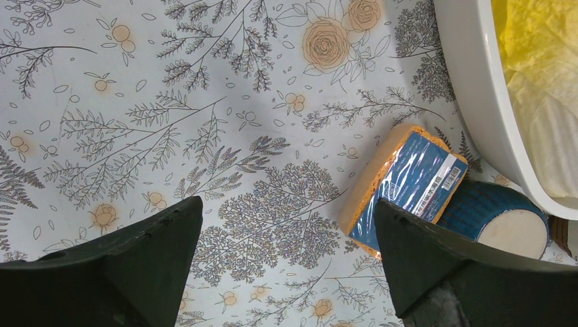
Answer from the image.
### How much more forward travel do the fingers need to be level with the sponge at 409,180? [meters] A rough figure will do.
roughly 0.06 metres

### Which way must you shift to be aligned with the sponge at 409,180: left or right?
right

